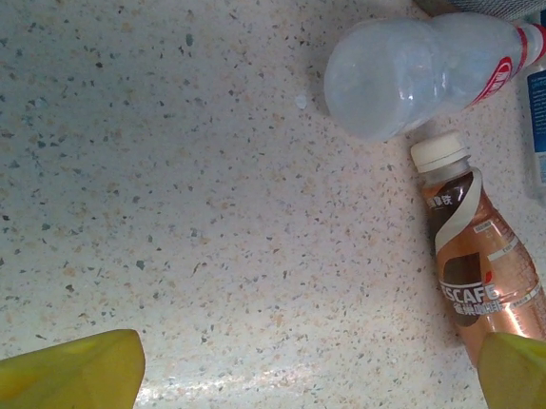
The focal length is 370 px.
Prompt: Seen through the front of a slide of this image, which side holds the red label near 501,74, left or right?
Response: right

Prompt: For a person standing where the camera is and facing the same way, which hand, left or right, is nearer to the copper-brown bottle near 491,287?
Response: right

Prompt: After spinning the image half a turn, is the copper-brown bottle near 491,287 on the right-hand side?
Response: no

